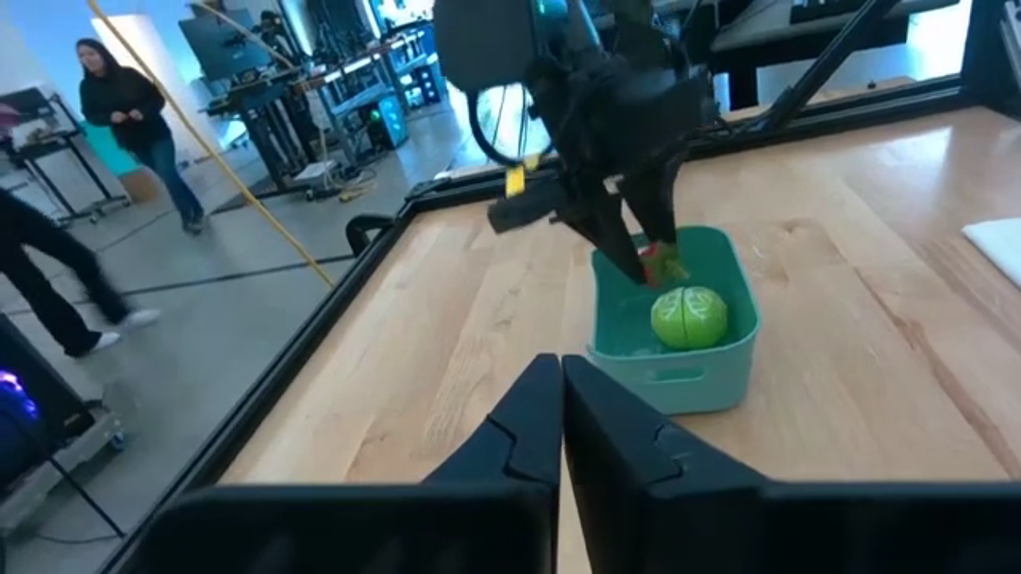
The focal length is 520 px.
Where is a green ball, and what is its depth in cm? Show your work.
Pixel: (689, 310)
Endpoints: (651, 318), (726, 318)
Size in the image = 726 - 651 = 75 px
Physical size ≈ 4.9 cm
Distance = focal length · physical size / size in the image = 520 · 4.9 / 75 = 34.0 cm
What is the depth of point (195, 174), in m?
5.721
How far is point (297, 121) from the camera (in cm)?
423.6
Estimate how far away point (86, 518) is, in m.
1.634
